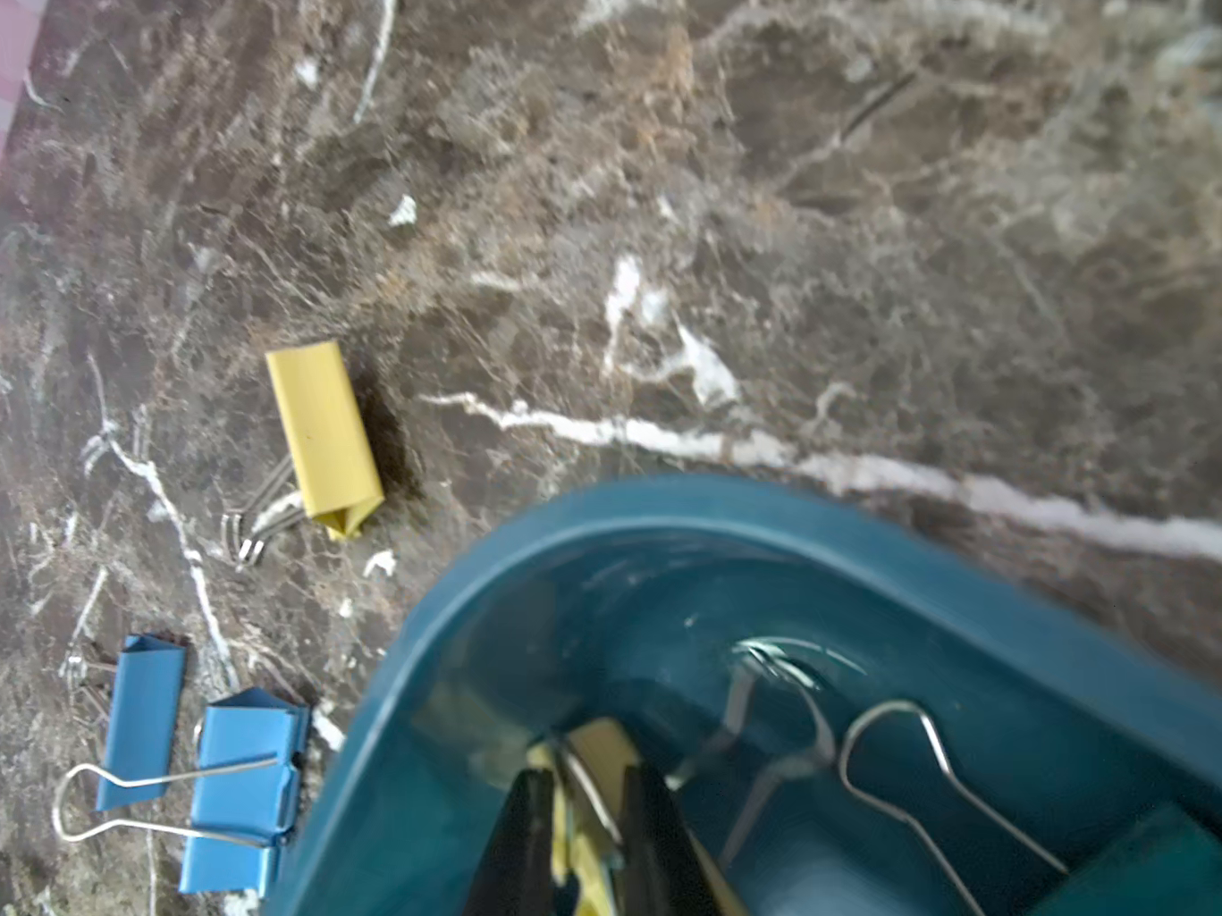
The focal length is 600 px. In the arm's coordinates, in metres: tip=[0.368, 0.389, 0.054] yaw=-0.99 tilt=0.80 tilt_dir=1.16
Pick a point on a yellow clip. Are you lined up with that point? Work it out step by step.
Yellow clip: pixel (312, 387)
Going straight down, the gripper lands at: (662, 752)
Gap right in the picture ≈ -0.100 m
Gap up in the picture ≈ 0.083 m
Picture right, in the arm's axes = (cos(yaw), sin(yaw)) = (cos(-0.99), sin(-0.99)) = (0.549, -0.836)
Picture up, in the arm's axes = (-sin(yaw), cos(yaw)) = (0.836, 0.549)
Move = gap right * picture right + gap up * picture up = -0.100 * (0.549, -0.836) + 0.083 * (0.836, 0.549) = (0.014, 0.129) m
Target = tip + move = (0.368, 0.389) + (0.014, 0.129) = (0.382, 0.518) m
Distance to move = sqrt(0.014^2 + 0.129^2) = 0.130 m
Lined up (within 0.02 m)? 0.130 >= 0.02, so no
